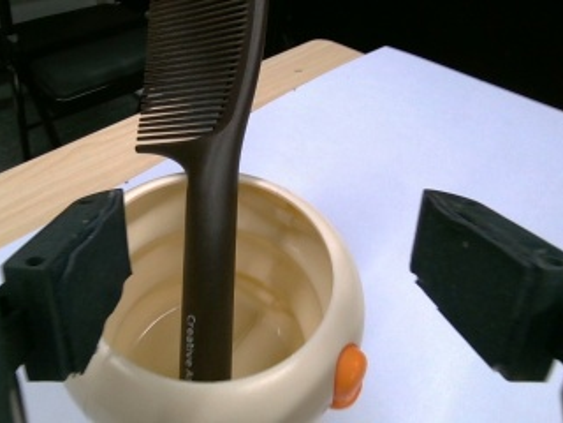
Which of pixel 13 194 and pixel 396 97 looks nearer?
pixel 13 194

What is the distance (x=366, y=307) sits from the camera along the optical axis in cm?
23.3

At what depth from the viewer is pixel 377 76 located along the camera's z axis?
448 millimetres

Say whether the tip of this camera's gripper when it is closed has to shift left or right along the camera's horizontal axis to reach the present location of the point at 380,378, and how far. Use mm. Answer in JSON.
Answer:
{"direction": "right", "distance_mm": 52}

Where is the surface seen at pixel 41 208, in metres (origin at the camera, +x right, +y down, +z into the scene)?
(-0.184, -0.002, 0.276)

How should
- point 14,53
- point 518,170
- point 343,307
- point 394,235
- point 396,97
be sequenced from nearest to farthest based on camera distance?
point 343,307 → point 394,235 → point 518,170 → point 396,97 → point 14,53

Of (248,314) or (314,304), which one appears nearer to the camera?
(314,304)

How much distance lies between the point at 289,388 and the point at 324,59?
0.484 meters

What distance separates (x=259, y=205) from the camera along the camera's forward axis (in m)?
0.156

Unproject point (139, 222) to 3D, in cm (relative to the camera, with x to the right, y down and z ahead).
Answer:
(-5.6, 0.4, 14.5)

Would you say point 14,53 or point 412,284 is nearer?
point 412,284

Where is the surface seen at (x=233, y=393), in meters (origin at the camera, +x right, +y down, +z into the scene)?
(-0.012, 0.046, 0.095)

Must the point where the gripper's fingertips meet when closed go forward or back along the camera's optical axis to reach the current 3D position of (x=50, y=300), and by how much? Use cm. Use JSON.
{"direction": "back", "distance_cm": 4.9}

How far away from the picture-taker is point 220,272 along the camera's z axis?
0.389 feet

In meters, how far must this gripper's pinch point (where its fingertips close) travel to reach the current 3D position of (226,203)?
0.024

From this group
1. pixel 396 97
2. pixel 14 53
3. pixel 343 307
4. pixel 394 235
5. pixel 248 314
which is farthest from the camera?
pixel 14 53

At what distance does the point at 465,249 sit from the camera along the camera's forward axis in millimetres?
86

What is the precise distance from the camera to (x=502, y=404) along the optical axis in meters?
0.204

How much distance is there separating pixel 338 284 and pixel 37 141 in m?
1.440

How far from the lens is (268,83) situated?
1.468 ft

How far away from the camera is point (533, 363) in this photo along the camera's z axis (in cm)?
7.7

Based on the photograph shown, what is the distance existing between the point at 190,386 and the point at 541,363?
75 millimetres

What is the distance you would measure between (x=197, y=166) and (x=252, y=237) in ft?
0.185

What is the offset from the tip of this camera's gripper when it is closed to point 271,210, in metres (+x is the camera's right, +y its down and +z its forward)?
(-0.003, -0.002, 0.043)

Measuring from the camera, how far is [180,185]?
0.479ft

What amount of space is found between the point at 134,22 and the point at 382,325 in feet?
3.569

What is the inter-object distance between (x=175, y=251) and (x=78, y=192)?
17.4 cm
